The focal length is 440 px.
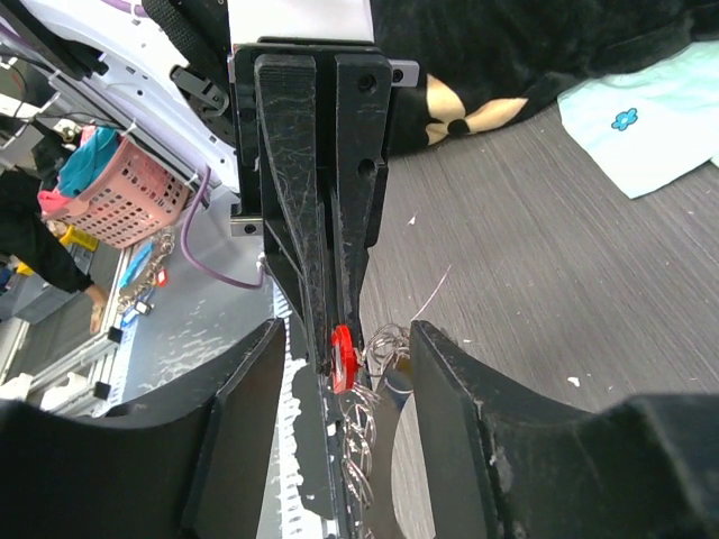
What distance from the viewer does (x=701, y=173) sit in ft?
1.316

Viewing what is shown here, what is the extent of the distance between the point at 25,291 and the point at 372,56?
431.7 cm

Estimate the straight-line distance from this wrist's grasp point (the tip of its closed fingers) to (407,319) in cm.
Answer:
36.0

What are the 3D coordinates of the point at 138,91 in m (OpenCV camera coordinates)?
(-0.231, -0.197, 0.471)

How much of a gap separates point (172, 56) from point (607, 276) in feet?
1.337

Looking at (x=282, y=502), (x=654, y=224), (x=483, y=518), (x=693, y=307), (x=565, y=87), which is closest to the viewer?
(x=483, y=518)

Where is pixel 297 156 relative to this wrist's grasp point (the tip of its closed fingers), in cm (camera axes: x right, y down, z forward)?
(-2.0, -6.4, 2.2)

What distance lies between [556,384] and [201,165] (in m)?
0.787

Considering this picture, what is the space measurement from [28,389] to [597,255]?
1082mm

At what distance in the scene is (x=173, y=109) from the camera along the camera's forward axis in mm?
481

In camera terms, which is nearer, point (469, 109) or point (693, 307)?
point (693, 307)

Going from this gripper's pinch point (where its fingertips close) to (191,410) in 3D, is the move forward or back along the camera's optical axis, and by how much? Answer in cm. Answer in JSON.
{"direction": "back", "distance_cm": 7.8}

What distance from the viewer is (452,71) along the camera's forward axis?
0.522 m

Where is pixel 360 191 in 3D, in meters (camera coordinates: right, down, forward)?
(0.003, -0.034, 0.179)

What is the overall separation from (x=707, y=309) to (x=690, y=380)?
0.199 feet

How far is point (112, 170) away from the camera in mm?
836

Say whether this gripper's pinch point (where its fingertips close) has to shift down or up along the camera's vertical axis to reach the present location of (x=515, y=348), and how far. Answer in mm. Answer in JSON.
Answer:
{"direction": "down", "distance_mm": 52}

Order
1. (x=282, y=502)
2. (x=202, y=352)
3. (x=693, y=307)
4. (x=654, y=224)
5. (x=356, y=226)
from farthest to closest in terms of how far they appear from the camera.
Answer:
(x=202, y=352) → (x=282, y=502) → (x=654, y=224) → (x=693, y=307) → (x=356, y=226)

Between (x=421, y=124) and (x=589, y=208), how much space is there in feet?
0.785

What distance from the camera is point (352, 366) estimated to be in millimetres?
147

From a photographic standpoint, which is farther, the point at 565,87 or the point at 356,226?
the point at 565,87

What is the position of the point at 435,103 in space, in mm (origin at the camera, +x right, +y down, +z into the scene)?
(102, -213, 549)

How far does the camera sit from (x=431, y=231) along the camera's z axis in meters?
0.546

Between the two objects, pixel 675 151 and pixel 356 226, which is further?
pixel 675 151

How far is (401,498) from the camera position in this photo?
40.6cm

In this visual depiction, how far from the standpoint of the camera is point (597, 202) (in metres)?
0.443

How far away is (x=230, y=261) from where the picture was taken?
0.763 metres
